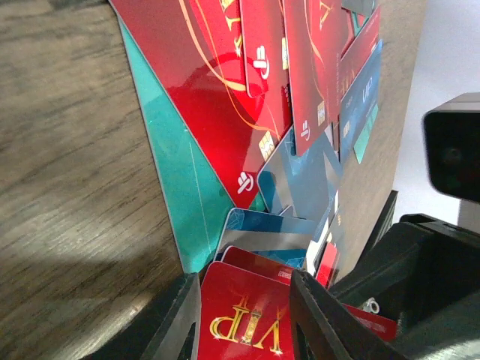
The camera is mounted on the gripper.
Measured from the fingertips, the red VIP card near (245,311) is 1.8 centimeters away.
